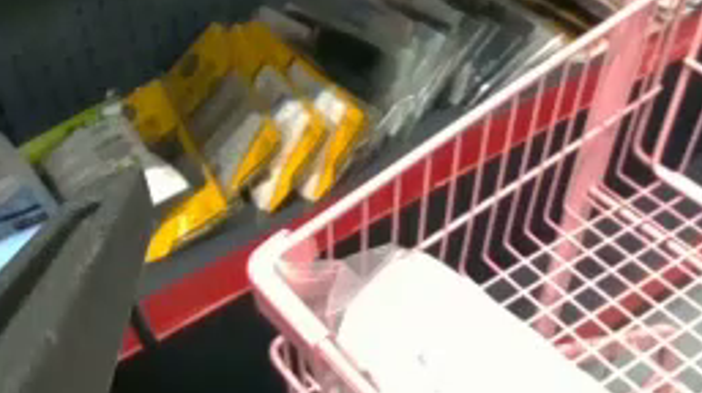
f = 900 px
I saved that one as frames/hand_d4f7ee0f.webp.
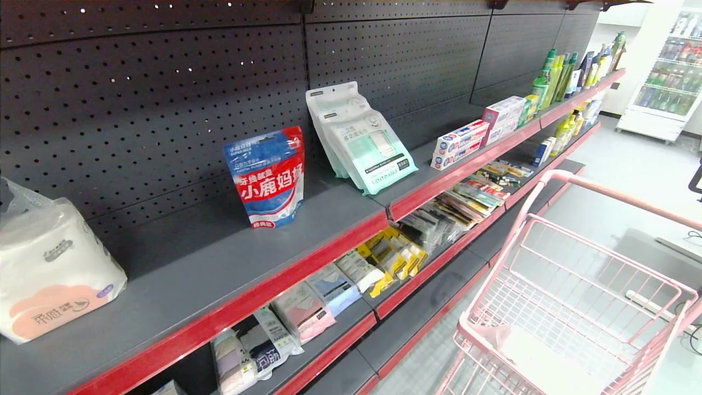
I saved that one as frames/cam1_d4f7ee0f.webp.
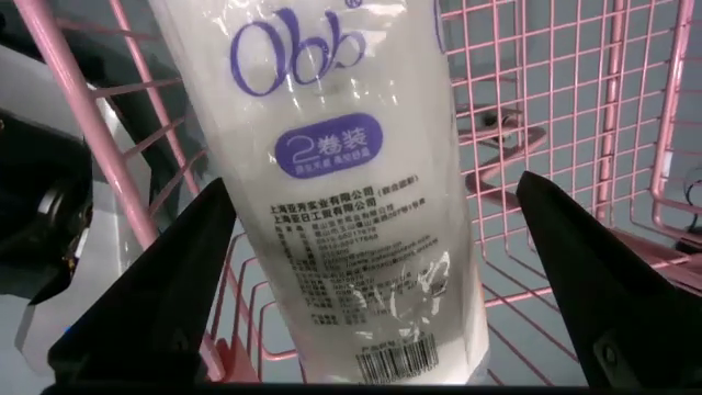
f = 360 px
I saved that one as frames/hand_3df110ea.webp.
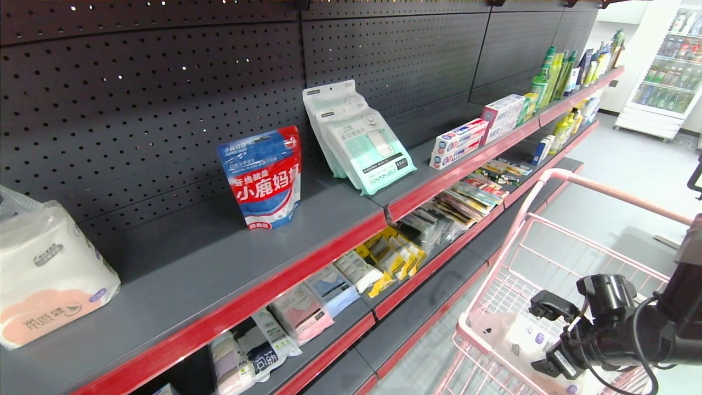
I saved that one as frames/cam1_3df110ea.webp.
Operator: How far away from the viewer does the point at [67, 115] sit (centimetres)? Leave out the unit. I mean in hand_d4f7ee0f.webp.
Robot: 99.9
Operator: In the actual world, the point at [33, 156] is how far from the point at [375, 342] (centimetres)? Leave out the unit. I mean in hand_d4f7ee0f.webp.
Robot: 56.3
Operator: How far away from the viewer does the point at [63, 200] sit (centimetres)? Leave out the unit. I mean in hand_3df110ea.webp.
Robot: 63.9
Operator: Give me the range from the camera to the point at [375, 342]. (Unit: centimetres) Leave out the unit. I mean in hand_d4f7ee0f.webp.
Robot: 48.5
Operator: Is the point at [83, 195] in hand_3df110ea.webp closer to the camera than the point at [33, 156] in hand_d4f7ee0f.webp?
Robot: Yes
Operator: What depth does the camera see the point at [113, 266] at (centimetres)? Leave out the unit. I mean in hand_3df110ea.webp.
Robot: 64.1
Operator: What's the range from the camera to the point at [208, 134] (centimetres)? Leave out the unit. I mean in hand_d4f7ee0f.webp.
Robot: 90.8
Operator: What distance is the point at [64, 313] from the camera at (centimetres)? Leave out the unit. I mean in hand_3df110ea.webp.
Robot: 66.1
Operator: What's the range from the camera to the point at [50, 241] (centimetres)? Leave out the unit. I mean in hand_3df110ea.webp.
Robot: 69.6
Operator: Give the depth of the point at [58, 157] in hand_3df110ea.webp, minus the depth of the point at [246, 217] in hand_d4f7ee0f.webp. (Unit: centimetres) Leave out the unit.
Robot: -27.6
